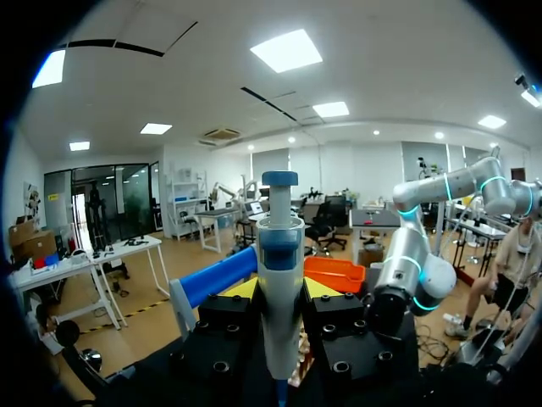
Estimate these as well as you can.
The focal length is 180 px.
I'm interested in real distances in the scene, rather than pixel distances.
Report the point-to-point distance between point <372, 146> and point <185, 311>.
5.62 meters.
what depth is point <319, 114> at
3.11 meters.
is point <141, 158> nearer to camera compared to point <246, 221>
No.
